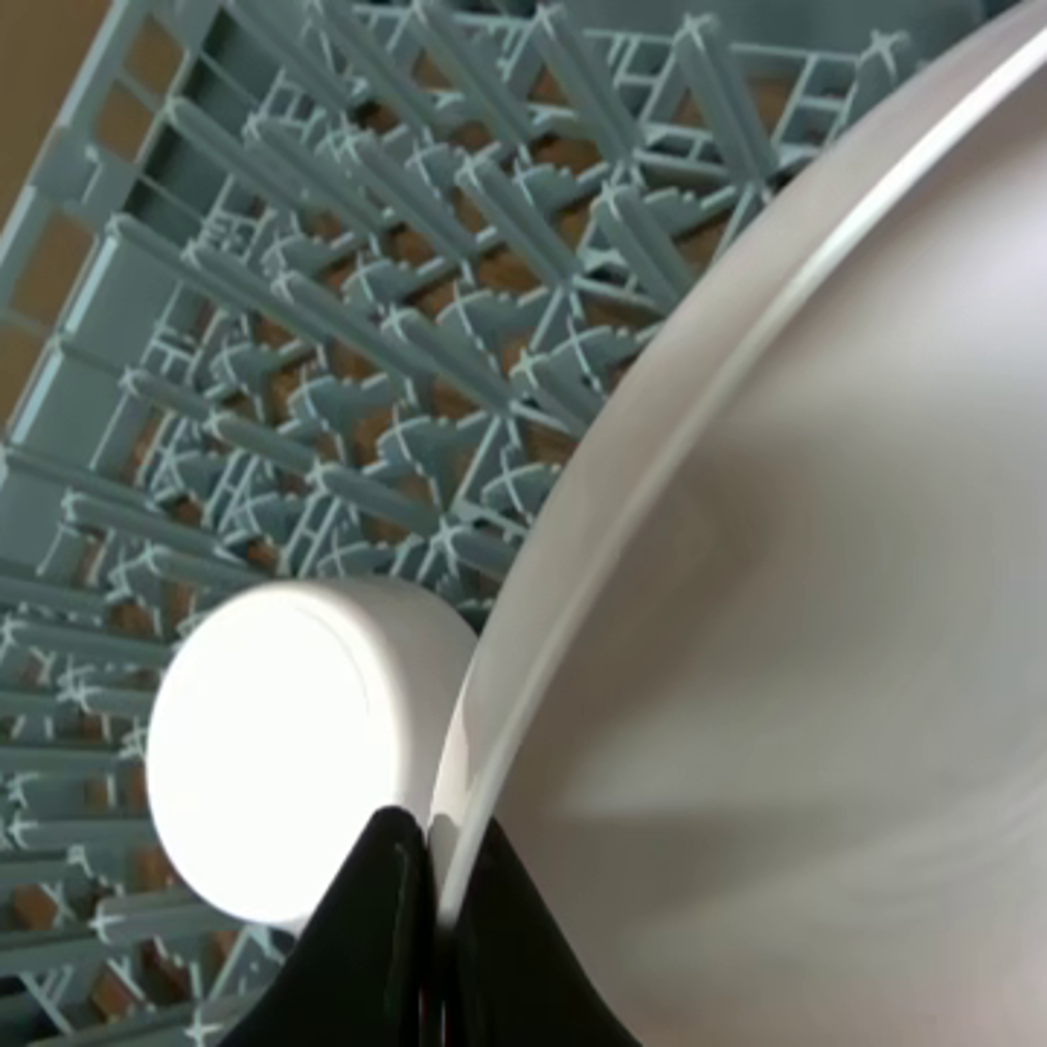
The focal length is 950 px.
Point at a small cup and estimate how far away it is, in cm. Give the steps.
Pixel: (312, 679)
Edge pixels: (248, 920), (340, 580)
Size in pixels = √((340 − 248)² + (920 − 580)²) = 352 px
Actual size ≈ 10.1 cm
Depth = focal length × actual size / size in pixels = 950 × 10.1 / 352 = 27.3 cm
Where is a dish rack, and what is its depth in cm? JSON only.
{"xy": [306, 405], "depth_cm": 38.7}
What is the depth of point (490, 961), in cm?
6.4
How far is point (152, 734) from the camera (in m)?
0.302
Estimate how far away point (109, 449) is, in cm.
46.7
